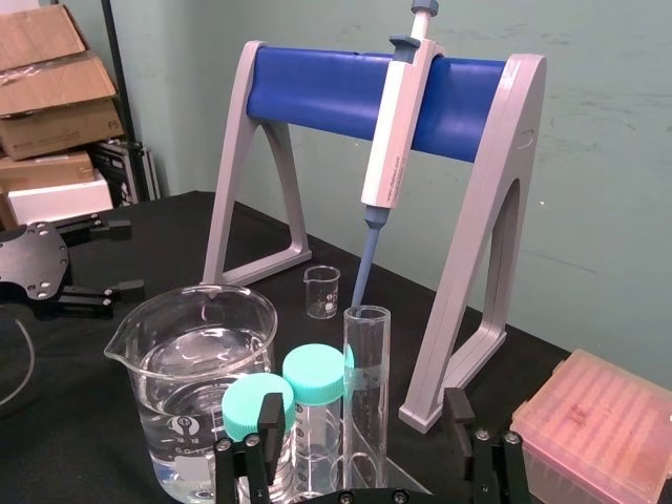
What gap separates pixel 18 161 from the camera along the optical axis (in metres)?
1.511

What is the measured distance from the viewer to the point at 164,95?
1.429 meters

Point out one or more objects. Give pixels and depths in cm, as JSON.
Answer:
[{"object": "test tube", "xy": [364, 368], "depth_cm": 15.4}]

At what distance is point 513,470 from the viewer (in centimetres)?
14.1

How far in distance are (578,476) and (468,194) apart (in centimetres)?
19.2

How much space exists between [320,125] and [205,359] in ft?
0.736

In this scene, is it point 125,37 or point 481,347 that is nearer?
point 481,347

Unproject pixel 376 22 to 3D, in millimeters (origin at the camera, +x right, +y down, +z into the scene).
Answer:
(68, -445, 773)

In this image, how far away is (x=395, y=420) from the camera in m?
0.340

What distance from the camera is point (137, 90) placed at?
1568 mm

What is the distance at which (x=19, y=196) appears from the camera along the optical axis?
4.711 feet

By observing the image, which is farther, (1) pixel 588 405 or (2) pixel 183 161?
(2) pixel 183 161

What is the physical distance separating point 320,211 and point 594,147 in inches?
24.34

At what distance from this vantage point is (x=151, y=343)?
0.267 meters

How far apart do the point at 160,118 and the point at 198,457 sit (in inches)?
60.05

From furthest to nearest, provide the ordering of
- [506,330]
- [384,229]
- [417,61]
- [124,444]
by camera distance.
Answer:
1. [384,229]
2. [506,330]
3. [124,444]
4. [417,61]

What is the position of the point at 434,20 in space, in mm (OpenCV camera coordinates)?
(160, -404, 696)

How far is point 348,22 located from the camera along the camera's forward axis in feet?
2.677
